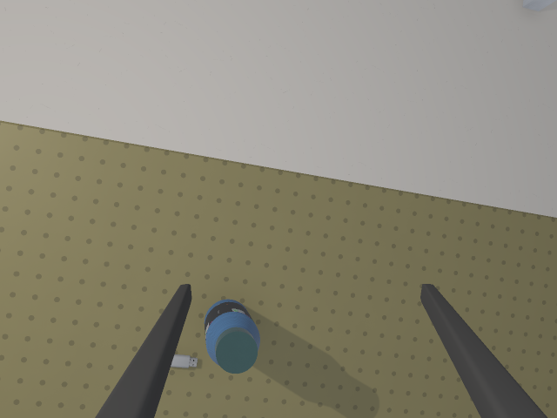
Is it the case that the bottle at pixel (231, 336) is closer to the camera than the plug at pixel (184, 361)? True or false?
true
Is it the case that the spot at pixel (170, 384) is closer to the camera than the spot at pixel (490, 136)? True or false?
true
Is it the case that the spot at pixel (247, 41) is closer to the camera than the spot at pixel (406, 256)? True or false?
false
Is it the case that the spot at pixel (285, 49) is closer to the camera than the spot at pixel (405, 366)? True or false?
false
